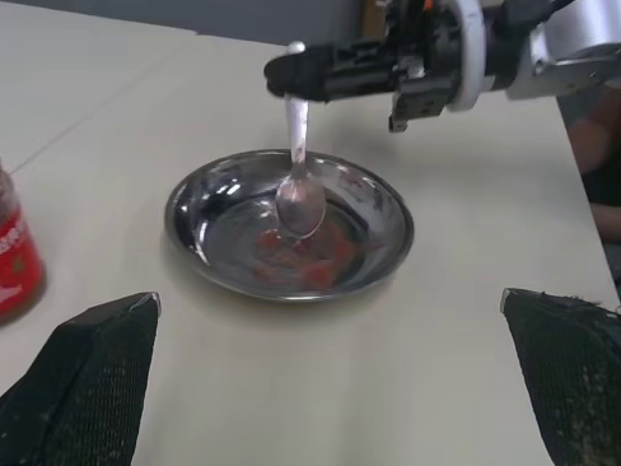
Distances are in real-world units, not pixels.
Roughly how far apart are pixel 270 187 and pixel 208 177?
0.040 meters

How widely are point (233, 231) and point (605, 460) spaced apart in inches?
9.78

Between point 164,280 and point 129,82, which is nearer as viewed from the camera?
point 164,280

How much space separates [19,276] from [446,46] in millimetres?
246

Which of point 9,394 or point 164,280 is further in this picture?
point 164,280

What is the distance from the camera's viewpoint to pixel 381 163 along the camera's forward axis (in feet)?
1.248

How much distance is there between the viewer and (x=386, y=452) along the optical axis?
200 mm

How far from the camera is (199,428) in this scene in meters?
0.200

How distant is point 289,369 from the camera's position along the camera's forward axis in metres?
0.228

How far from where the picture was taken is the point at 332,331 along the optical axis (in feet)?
0.815

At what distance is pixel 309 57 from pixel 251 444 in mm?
207

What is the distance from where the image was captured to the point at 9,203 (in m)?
0.219

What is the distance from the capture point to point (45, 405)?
5.9 cm

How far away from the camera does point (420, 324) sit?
0.846 ft

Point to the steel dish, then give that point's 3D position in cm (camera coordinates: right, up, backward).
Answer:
(379,241), at (3.9, -0.5, -28.8)

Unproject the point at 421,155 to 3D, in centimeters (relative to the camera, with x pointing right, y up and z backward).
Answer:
(8.5, 5.9, -39.4)

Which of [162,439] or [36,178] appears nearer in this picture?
[162,439]

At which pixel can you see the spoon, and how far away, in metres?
(299,171), 0.308 metres

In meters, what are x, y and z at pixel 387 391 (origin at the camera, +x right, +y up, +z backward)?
(0.035, -0.071, -0.223)
